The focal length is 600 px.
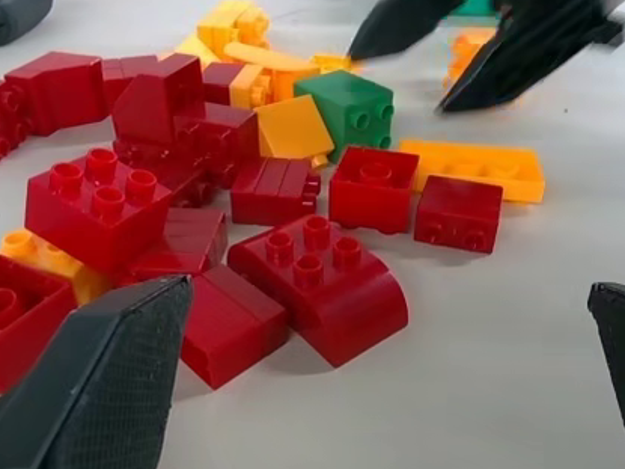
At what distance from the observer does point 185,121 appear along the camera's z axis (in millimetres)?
261

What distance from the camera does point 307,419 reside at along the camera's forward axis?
173 millimetres

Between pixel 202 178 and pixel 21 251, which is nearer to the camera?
pixel 21 251

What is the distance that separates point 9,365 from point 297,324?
0.277ft

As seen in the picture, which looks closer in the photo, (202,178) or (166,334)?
(166,334)

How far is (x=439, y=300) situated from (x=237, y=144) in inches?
4.32

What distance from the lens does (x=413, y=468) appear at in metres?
0.158

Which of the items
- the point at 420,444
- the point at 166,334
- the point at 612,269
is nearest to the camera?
the point at 166,334

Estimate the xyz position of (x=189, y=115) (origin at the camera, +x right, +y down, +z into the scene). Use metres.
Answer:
(-0.053, -0.051, 0.263)

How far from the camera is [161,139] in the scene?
0.265 m

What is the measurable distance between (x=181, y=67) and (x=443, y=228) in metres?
0.131

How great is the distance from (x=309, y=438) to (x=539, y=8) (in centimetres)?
20.4

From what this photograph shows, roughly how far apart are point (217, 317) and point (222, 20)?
0.255 metres

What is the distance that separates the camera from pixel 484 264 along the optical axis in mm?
231

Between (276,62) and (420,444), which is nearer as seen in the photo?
(420,444)

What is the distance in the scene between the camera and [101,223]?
0.184 m

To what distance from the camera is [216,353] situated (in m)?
0.173

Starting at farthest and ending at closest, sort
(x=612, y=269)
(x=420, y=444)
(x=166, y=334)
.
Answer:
(x=612, y=269) → (x=420, y=444) → (x=166, y=334)

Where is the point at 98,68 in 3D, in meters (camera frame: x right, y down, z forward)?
(-0.106, -0.083, 0.307)

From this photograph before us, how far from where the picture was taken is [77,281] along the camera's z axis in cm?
19.3

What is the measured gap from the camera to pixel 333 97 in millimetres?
281

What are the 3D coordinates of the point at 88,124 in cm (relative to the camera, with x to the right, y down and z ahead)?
(-11.6, -5.7, 31.8)

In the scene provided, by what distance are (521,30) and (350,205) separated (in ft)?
0.361
